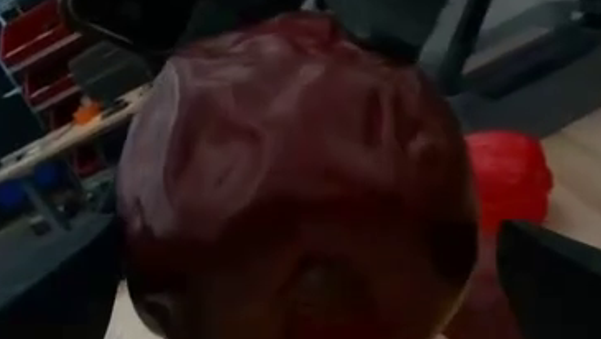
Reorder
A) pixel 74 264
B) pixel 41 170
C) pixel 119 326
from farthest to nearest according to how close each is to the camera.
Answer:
1. pixel 41 170
2. pixel 119 326
3. pixel 74 264

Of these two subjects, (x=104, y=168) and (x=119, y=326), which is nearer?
(x=119, y=326)

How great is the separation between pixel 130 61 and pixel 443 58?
9.804 ft

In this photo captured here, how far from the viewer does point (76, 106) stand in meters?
3.419

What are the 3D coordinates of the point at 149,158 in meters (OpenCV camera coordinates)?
(-0.028, -0.002, 0.097)

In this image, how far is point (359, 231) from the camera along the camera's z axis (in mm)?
92

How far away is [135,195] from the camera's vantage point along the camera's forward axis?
3.84 inches

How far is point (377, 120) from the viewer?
0.096 meters

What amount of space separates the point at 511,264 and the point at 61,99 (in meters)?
3.679

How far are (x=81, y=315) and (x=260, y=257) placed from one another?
0.101ft

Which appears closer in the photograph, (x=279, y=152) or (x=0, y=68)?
(x=279, y=152)

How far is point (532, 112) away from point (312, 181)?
0.471m

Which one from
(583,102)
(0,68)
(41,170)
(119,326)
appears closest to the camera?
(583,102)

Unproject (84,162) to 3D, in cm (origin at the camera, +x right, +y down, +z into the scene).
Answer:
(-140.8, -4.9, 340.4)

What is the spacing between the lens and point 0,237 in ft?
13.273

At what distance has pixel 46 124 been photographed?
11.172 ft

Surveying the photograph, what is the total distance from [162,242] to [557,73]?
0.491 m

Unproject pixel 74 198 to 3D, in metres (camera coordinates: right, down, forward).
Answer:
(-1.515, 0.192, 3.507)

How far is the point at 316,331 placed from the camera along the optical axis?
0.313ft

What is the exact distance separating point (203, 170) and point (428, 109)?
0.145ft

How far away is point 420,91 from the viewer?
104mm

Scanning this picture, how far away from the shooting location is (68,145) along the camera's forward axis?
2.842 meters

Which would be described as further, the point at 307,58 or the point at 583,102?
the point at 583,102
